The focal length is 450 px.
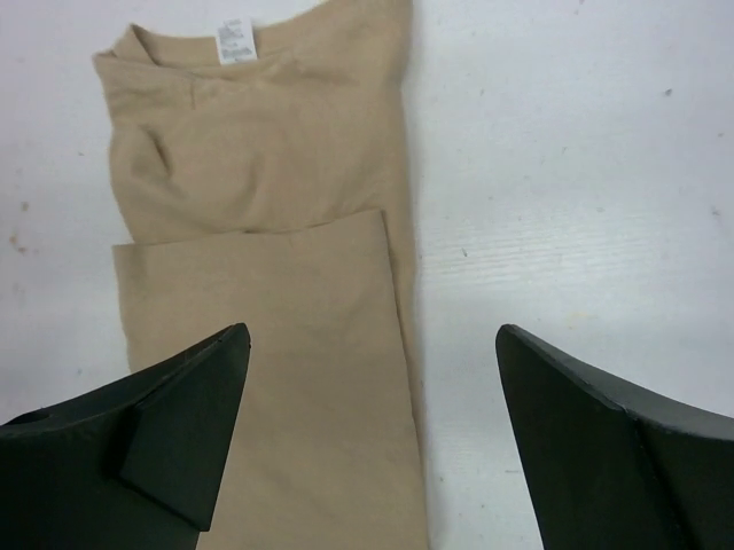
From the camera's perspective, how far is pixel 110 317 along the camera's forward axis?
364 mm

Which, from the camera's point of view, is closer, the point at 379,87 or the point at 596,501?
the point at 596,501

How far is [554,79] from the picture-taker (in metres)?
0.295

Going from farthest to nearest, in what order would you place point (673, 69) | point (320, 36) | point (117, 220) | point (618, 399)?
point (117, 220), point (320, 36), point (673, 69), point (618, 399)

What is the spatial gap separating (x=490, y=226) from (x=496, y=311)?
0.186 feet

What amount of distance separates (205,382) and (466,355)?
0.718ft

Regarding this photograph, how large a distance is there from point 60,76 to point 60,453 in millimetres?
440

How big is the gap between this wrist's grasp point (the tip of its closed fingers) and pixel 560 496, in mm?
72

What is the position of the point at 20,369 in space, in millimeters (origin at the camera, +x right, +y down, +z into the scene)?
(-306, 75, 383)

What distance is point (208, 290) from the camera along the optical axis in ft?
1.132

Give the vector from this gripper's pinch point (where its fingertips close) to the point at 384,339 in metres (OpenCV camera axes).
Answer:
(0.007, 0.022, 0.165)

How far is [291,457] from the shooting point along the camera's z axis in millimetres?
328

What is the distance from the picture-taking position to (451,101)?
1.015ft

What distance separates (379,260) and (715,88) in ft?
0.772

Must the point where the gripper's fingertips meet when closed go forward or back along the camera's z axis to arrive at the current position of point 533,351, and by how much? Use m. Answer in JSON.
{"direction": "back", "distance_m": 0.033}

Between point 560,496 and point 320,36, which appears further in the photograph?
point 320,36

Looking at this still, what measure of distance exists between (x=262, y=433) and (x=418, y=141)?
0.788ft

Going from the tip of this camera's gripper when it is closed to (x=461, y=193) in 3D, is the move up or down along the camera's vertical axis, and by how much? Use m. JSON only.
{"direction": "up", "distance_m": 0.079}

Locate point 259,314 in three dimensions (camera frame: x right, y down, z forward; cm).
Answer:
(-8.7, 2.4, 33.6)

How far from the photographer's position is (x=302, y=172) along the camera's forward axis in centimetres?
33.2

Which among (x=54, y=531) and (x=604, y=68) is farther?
(x=604, y=68)

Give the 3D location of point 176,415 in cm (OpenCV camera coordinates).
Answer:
(-4.3, 2.8, 9.5)

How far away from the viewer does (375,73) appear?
0.319 metres

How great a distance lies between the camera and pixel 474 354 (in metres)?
0.302

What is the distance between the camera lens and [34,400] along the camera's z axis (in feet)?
1.243

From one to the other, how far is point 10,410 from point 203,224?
0.795 feet

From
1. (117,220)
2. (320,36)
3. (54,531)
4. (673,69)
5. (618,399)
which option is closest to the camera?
(54,531)
